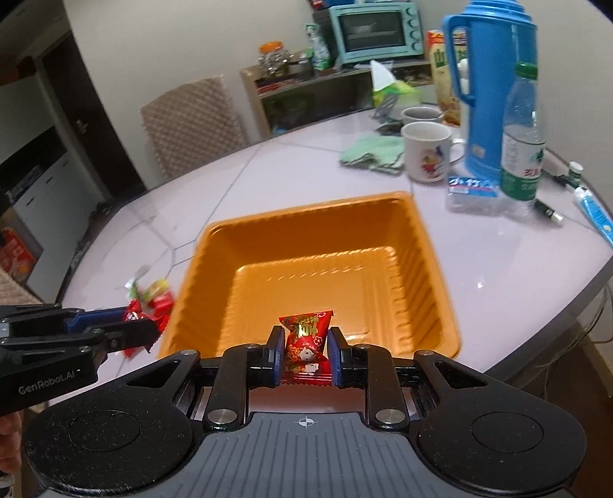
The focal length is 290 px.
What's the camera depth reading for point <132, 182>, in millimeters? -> 2741
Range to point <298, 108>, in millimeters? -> 1398
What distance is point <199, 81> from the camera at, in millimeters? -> 1020
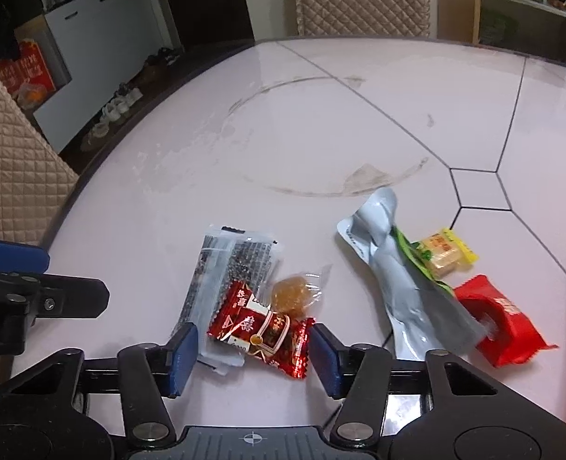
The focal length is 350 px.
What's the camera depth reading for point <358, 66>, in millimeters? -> 413
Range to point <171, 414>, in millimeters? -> 163
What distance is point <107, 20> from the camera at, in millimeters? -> 1936
